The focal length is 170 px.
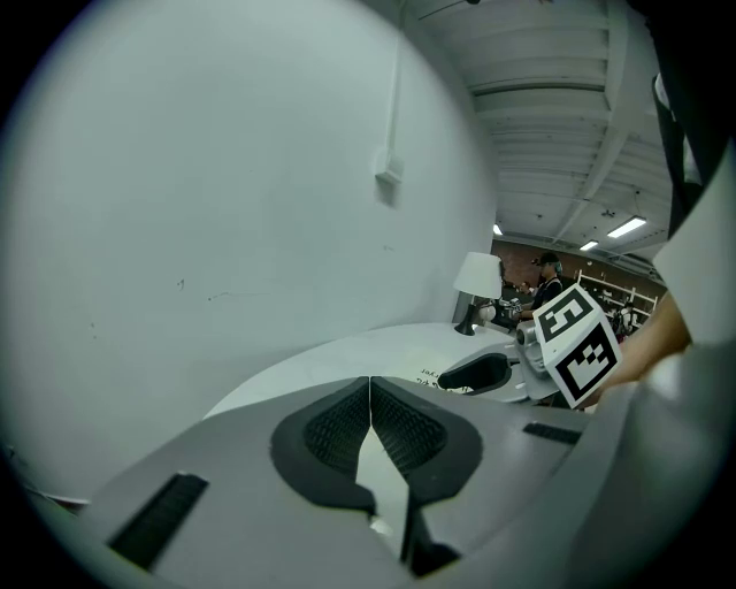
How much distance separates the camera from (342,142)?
0.38 meters

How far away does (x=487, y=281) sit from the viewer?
1.935 feet

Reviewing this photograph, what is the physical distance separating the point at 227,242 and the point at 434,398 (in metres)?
0.41

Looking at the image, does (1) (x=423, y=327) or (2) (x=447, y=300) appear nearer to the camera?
(1) (x=423, y=327)

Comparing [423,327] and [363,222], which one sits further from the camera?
[423,327]

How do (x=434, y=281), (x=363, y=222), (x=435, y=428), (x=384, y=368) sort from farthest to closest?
(x=434, y=281) → (x=363, y=222) → (x=384, y=368) → (x=435, y=428)

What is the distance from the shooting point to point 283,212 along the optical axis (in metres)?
0.35

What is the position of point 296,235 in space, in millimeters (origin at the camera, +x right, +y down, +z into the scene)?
(-170, -141, 384)

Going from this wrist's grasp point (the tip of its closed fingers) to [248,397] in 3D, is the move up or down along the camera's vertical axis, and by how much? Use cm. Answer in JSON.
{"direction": "down", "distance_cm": 15.4}

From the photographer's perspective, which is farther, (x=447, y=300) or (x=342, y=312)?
(x=447, y=300)

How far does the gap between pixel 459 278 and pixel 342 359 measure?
22.41 inches

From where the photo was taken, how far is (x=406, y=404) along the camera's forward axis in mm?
73

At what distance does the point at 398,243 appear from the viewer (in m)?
0.63

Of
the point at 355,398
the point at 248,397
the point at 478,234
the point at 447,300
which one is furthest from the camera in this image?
the point at 478,234

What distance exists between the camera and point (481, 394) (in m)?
0.14

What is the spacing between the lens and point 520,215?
295.2 centimetres

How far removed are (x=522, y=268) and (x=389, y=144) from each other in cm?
544.3

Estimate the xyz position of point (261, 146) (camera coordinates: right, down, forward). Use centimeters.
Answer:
(-22.4, -31.4, 26.6)

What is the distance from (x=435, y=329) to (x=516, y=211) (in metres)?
4.08

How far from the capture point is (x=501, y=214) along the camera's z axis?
10.637ft

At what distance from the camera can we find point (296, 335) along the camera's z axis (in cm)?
44.9

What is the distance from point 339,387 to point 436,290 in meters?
0.96

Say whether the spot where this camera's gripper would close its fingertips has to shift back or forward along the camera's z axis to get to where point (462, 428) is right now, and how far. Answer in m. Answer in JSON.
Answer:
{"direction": "back", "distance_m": 0.059}

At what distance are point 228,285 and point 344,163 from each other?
420 mm

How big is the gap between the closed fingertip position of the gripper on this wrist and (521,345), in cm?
17.2

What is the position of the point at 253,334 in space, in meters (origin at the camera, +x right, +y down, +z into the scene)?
(-0.275, 0.096, 0.368)

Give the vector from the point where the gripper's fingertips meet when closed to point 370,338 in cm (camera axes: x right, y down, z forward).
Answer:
(0.3, 10.2, 48.1)
